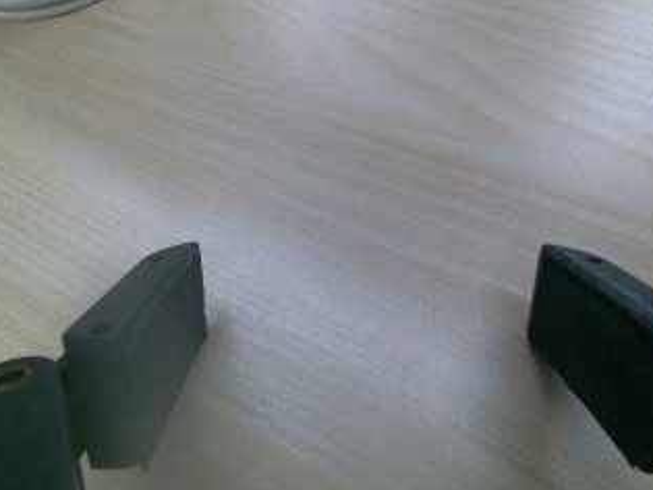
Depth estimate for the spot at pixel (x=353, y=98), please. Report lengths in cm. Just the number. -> 14.1
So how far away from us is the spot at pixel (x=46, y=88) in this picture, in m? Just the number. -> 0.144
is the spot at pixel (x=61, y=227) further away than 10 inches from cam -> no
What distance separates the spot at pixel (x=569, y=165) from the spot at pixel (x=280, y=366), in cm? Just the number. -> 9.8
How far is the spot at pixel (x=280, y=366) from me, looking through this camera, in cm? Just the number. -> 10.1
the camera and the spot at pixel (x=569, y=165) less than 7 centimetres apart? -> no
